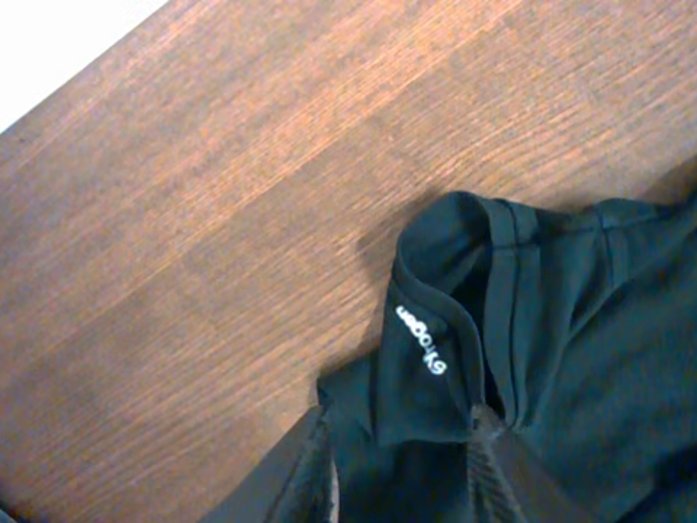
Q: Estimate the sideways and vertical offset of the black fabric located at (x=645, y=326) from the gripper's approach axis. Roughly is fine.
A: 13cm to the right and 7cm down
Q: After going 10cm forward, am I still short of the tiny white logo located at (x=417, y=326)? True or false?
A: True
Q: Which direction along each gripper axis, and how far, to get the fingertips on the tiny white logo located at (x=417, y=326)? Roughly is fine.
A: 1cm to the right, 7cm down and 15cm forward
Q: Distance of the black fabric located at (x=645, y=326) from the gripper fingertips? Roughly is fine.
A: 20cm
